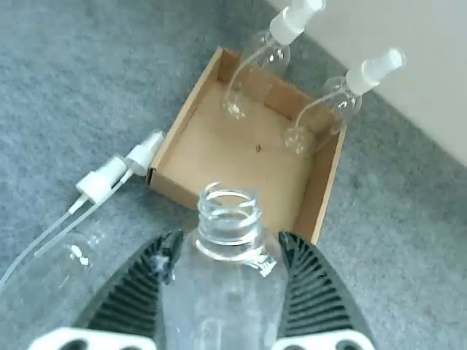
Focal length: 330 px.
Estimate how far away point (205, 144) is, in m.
0.328
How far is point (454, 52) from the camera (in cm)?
36.2
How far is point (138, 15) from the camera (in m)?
0.359
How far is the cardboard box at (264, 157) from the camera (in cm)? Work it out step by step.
Physical size: about 15.4 cm
Endpoints: (179, 113), (329, 192)
Size in the image = sqrt((329 - 179)^2 + (192 - 113)^2) = 170 px
Depth = focal length * physical size / size in the image = 330 * 15.4 / 170 = 29.9 cm
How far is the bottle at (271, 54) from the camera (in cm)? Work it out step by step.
Physical size: about 4.2 cm
Endpoints: (248, 40), (288, 64)
Size in the image = sqrt((288 - 248)^2 + (64 - 40)^2) = 47 px
Depth = focal length * physical size / size in the image = 330 * 4.2 / 47 = 29.5 cm
